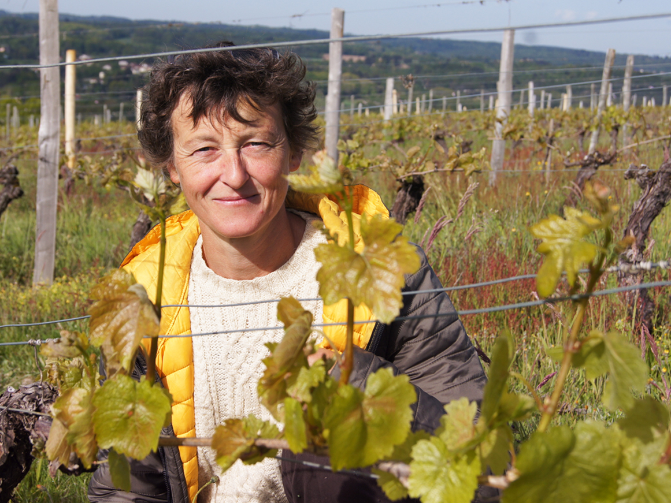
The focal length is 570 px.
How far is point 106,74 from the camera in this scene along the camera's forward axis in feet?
183

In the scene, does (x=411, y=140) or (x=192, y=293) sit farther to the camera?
(x=411, y=140)

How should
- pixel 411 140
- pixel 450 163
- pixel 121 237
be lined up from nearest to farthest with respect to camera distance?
pixel 450 163, pixel 121 237, pixel 411 140

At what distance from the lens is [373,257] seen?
0.67 metres

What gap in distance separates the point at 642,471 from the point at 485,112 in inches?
735

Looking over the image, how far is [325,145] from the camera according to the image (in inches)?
244

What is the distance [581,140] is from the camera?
9200 millimetres

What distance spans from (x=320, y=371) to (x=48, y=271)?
183 inches

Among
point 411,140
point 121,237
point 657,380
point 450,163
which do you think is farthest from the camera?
point 411,140

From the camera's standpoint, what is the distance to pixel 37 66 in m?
2.25

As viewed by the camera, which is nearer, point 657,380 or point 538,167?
point 657,380

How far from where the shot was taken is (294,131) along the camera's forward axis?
1.85 m

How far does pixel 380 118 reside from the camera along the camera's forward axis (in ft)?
54.4

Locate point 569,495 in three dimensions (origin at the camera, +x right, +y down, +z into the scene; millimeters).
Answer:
(248, 259, 618)

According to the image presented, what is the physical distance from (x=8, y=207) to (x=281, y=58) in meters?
6.49

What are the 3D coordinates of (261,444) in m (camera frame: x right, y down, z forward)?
(-0.10, 0.25, 0.75)

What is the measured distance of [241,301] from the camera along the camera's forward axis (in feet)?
5.76

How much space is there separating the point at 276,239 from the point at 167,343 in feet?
1.50

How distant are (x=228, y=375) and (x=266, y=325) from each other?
0.61 ft

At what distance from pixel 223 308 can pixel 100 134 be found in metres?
16.8

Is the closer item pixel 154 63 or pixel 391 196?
pixel 154 63

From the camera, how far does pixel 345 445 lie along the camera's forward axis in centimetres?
64

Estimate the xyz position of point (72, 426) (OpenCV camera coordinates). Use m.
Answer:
(-0.37, 0.24, 0.79)
